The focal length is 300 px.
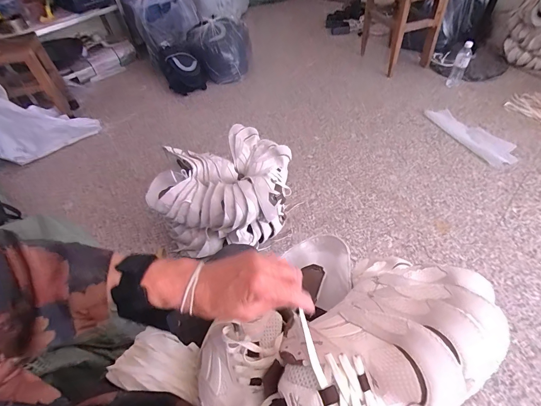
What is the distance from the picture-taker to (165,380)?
41.3 cm

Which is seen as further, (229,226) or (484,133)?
(484,133)

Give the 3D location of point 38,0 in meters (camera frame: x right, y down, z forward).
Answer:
(-1.302, -1.140, 1.679)

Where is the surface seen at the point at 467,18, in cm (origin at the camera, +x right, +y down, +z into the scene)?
(106.8, -99.8, 162.0)

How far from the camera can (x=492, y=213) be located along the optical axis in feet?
3.38

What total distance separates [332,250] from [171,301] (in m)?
0.35

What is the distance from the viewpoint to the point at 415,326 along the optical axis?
0.29 meters

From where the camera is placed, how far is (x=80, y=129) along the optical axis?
4.685 feet

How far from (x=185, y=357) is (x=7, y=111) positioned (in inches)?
61.38

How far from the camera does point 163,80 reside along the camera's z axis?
5.047 feet

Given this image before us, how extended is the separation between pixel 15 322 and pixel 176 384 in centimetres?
21.5

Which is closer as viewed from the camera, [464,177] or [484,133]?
[464,177]

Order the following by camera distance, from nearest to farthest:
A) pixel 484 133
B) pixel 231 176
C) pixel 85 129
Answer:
pixel 231 176 → pixel 484 133 → pixel 85 129

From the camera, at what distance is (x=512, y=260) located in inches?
36.26

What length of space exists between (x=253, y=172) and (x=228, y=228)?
0.620ft

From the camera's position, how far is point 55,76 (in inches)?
60.58

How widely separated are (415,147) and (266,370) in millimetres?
1154

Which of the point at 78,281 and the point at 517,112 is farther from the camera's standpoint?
the point at 517,112

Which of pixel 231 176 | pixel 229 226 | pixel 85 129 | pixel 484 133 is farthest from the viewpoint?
pixel 85 129

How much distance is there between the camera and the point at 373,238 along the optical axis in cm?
100.5

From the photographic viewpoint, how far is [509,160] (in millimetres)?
1165

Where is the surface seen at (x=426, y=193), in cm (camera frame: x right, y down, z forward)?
(57.7, -3.4, 110.3)

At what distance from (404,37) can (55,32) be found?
1706 mm
